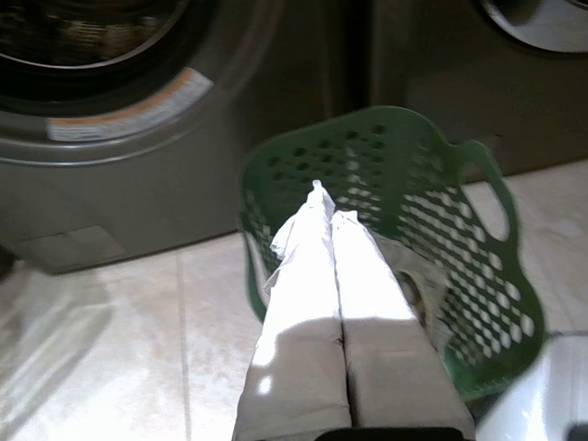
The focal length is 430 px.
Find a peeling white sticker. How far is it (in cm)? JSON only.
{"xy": [138, 117], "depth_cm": 62.3}
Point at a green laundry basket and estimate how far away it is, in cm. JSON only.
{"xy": [387, 165], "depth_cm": 68.3}
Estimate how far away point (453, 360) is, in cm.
65.0
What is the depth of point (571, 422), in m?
0.432
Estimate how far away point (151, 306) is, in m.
0.837
